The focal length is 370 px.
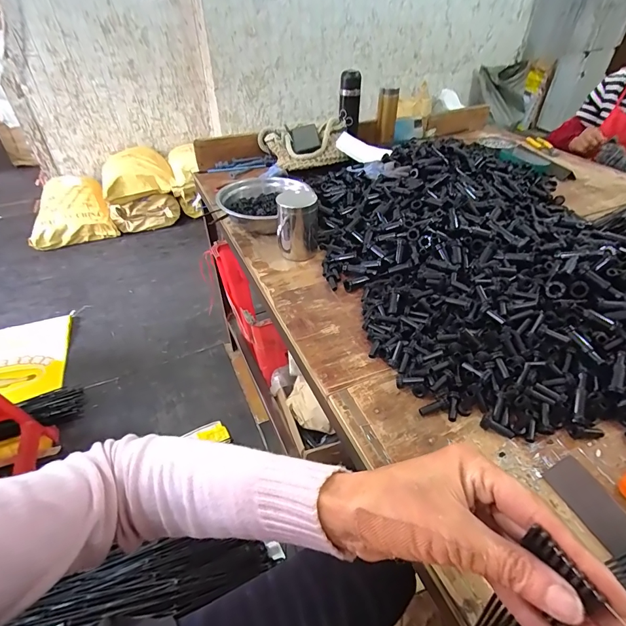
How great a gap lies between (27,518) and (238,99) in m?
2.62

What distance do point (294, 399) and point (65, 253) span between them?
173.1cm

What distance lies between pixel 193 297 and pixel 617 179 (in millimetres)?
1595

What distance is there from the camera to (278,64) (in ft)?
7.49

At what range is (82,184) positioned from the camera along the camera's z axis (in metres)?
2.20

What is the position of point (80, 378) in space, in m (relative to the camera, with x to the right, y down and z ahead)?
(-0.910, 0.258, 1.450)

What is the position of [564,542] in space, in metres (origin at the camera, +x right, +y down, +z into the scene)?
(0.121, 0.110, 0.177)

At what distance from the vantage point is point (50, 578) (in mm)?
259

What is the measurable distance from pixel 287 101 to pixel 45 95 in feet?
4.53

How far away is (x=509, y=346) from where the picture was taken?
50.4 centimetres

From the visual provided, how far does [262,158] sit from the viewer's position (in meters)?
1.12

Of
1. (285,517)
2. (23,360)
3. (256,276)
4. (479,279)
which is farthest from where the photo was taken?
(23,360)

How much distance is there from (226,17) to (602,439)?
2464 millimetres

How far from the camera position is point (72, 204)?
2119 mm

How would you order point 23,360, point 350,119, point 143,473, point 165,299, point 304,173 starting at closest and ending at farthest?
point 143,473, point 304,173, point 350,119, point 23,360, point 165,299

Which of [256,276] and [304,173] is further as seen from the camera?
[304,173]

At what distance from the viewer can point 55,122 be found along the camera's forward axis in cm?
211.6

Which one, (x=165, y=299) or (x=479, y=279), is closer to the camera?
(x=479, y=279)

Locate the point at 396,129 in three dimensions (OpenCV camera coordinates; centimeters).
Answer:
(27.6, -60.8, 122.4)

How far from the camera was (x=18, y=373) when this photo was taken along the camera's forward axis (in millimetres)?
1429

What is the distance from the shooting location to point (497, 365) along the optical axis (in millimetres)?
487

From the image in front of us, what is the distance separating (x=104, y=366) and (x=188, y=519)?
1401mm

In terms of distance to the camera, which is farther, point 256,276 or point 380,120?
point 380,120
